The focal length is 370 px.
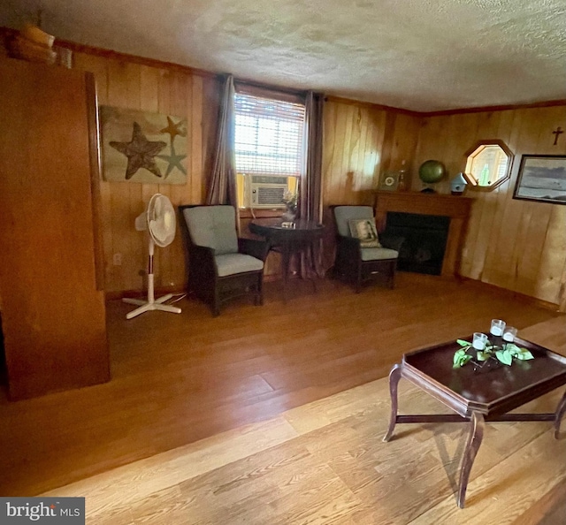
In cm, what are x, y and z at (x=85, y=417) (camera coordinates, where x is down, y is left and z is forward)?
(83, 105, 197)

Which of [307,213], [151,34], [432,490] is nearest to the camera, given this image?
[432,490]

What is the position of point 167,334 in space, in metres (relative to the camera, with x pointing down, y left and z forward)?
(0.57, 0.92, 2.94)

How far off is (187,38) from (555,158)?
3.88 meters

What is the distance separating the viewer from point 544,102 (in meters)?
3.96

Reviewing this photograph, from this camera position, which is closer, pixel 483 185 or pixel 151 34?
pixel 151 34

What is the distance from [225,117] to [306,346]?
2351 millimetres

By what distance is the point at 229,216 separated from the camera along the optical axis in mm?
3783

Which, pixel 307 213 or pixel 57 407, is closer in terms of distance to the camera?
pixel 57 407

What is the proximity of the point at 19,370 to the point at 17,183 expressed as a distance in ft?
3.36

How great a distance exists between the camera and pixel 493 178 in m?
4.74

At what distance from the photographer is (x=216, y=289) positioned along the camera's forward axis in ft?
10.8

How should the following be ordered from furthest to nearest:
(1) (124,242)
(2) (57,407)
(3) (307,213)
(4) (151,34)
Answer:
1. (3) (307,213)
2. (1) (124,242)
3. (4) (151,34)
4. (2) (57,407)

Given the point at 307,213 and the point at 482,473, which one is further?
the point at 307,213

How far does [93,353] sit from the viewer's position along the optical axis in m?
2.21

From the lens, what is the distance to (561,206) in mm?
3984

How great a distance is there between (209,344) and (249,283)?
0.87 m

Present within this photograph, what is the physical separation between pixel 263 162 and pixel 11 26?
2346 millimetres

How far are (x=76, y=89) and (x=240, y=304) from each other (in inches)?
90.0

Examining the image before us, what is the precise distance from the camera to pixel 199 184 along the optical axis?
3.79m

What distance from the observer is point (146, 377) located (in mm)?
2344

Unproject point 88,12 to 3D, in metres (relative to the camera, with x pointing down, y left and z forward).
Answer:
(-1.53, 1.19, 2.27)

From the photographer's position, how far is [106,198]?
11.1ft
